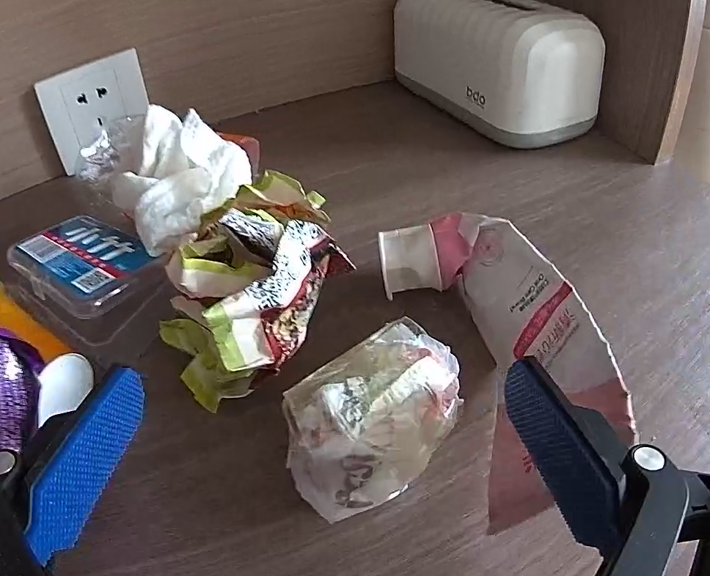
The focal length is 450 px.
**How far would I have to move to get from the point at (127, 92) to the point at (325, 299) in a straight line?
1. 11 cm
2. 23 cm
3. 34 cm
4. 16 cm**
2

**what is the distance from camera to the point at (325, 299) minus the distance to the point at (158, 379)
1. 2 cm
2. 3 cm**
2

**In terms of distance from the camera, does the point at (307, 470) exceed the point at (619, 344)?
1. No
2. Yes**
1

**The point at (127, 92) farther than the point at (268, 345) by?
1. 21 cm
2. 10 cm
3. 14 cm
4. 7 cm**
3

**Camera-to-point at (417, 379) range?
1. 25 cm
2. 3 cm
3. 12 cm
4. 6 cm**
3

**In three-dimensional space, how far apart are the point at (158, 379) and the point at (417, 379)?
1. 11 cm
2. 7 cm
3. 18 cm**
1

